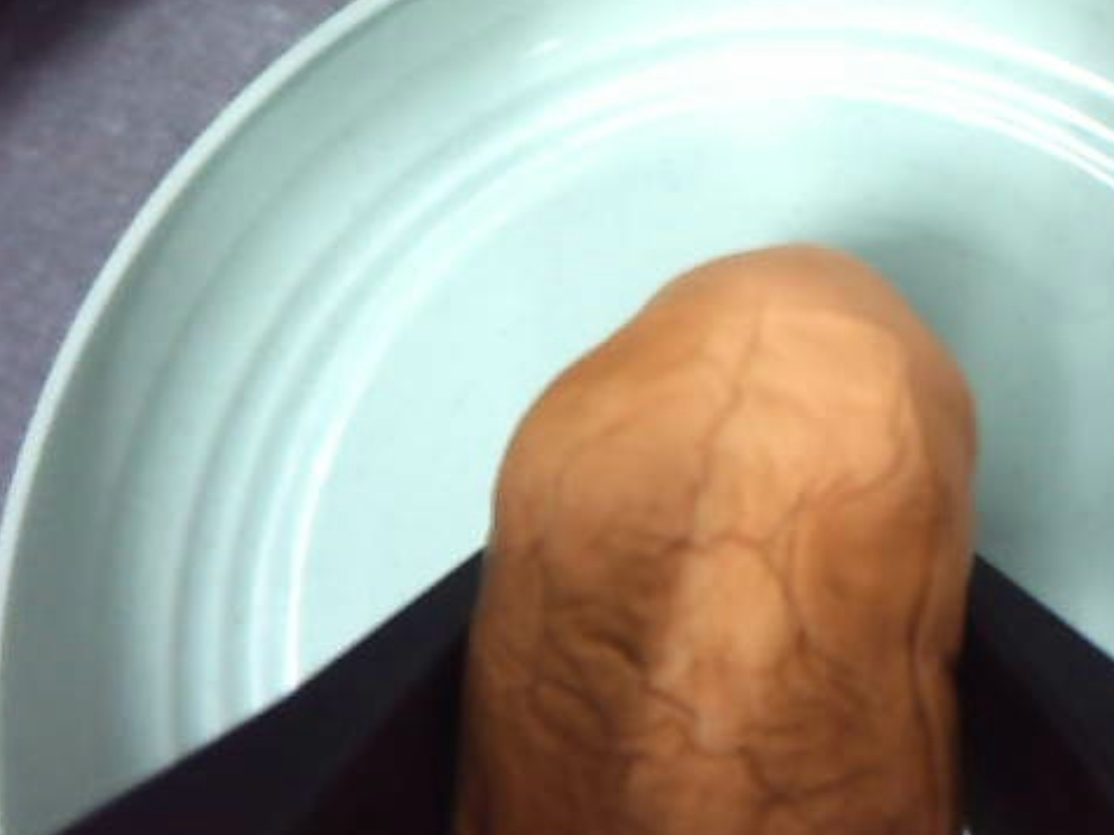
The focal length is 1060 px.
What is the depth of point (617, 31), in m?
0.151
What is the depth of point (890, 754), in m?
0.081
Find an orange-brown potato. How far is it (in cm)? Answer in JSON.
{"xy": [723, 611], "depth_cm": 7.9}
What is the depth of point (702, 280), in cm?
9.6
